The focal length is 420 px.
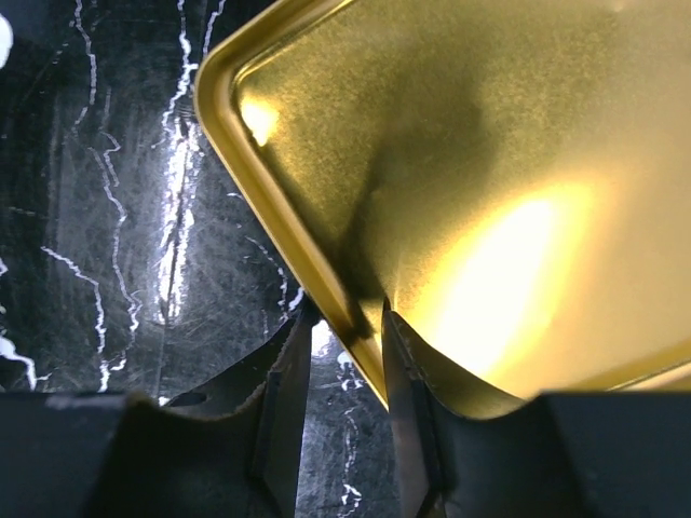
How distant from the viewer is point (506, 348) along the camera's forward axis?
0.504ft

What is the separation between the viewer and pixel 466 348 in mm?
154

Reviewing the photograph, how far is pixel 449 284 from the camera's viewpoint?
0.145 metres

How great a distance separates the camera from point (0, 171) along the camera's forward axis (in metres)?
0.134

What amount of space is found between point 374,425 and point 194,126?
5.09 inches

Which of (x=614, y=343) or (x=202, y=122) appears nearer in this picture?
(x=202, y=122)

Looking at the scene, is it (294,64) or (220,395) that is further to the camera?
(294,64)

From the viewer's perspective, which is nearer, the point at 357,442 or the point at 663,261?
the point at 663,261

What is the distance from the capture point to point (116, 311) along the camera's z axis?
15.3cm

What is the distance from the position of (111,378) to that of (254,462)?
13.1 centimetres

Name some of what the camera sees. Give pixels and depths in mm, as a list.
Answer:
- gold lid (486, 183): 131 mm

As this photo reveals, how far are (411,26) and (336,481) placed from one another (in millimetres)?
176

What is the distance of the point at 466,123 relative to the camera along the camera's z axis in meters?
0.125

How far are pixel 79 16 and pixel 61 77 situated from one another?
1.8cm

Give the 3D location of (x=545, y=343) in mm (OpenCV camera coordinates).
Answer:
(71, 29, 153)

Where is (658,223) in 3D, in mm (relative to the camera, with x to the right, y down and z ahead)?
(100, -13, 135)

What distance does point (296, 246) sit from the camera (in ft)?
0.455

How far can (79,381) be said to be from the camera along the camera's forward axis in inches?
6.53
